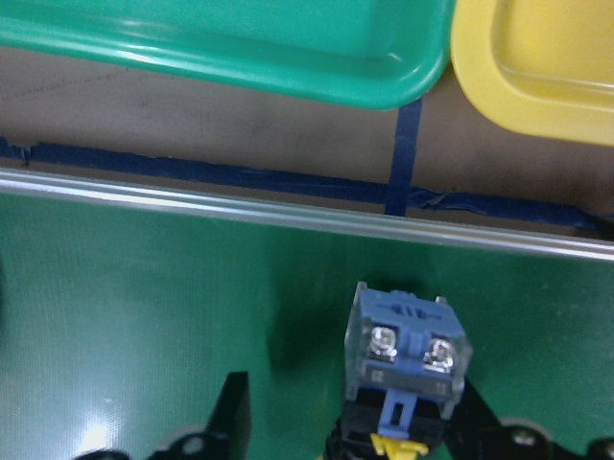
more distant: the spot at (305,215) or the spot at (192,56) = the spot at (192,56)
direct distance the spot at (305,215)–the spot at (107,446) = 0.117 m
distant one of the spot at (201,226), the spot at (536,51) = the spot at (536,51)
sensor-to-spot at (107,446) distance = 0.169 m
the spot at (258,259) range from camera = 0.145 m
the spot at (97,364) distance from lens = 0.159 m
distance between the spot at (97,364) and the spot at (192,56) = 0.121 m
